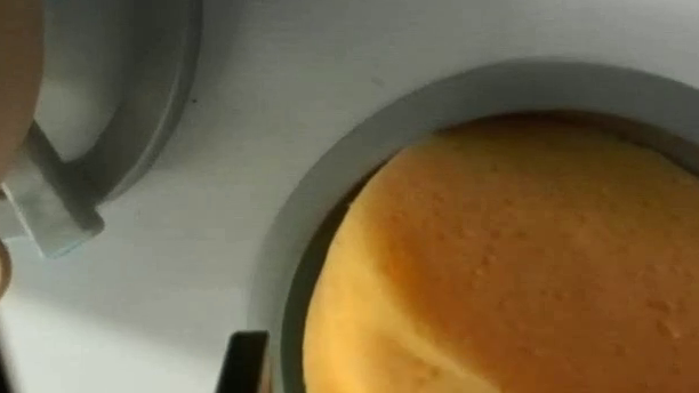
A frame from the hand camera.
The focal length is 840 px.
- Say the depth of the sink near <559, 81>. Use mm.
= 204
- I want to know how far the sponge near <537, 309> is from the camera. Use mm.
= 166
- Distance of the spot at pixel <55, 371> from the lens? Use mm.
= 255
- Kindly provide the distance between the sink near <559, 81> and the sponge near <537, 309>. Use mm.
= 64
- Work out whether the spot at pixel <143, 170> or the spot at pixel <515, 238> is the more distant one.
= spot at pixel <143, 170>
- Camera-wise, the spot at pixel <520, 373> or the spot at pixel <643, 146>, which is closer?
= spot at pixel <520, 373>
